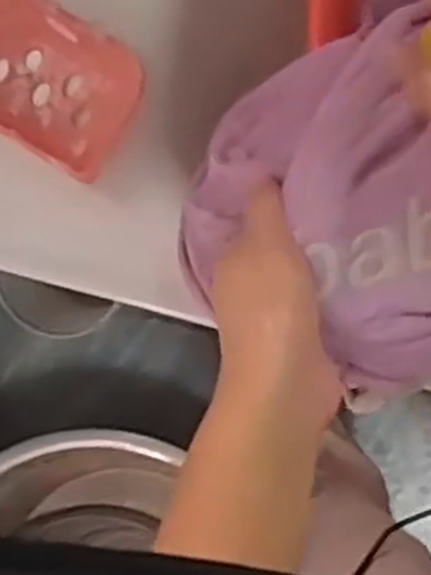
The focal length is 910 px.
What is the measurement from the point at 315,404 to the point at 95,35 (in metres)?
0.241

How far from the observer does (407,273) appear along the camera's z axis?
1.371 ft

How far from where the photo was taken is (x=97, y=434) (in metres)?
1.410

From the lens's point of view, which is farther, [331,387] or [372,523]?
[372,523]

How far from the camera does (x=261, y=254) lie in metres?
0.403

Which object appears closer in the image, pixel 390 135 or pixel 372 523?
pixel 390 135

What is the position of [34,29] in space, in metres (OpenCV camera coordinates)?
(-0.100, -0.144, 0.520)

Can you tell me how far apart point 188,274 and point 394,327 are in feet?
0.391

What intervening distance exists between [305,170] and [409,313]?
8.2 centimetres

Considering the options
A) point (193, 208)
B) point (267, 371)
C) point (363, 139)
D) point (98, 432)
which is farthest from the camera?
point (98, 432)

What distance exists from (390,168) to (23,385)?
43.38 inches

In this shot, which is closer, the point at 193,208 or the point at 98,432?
the point at 193,208

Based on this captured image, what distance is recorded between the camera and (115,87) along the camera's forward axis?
0.506 m

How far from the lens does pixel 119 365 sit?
1411 mm

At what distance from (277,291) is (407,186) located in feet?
0.291

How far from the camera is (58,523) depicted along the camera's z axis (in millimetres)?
1474

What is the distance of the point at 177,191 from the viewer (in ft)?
1.730

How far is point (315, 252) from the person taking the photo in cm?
41.1

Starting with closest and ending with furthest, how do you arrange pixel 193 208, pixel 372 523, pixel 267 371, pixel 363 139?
pixel 267 371
pixel 363 139
pixel 193 208
pixel 372 523

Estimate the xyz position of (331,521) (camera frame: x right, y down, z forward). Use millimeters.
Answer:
(98, 198, 767)

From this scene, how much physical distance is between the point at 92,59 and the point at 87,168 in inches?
2.44

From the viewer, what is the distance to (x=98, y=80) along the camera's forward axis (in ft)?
1.690

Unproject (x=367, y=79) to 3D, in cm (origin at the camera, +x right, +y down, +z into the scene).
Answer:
(7.5, -10.2, 44.5)
